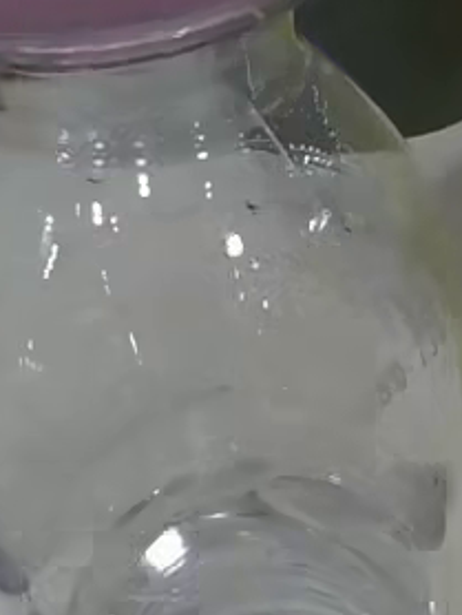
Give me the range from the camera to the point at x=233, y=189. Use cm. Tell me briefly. The z-distance from the camera to the point at x=233, y=189 is 42.1 cm.
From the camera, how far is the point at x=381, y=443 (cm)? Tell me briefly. The point at x=381, y=443 lies at roughly 28.6 cm from the camera.
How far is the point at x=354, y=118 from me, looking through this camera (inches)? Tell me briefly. The point at x=354, y=118 appears at a camera distance of 16.9 in.
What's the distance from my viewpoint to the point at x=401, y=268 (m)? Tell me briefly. The distance from the camera to the point at x=401, y=268 is 0.357 m.
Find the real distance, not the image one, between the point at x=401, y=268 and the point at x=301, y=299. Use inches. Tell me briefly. The distance separating the point at x=401, y=268 and the point at x=301, y=299 is roughly 1.7 in.
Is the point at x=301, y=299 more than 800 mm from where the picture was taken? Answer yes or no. No.
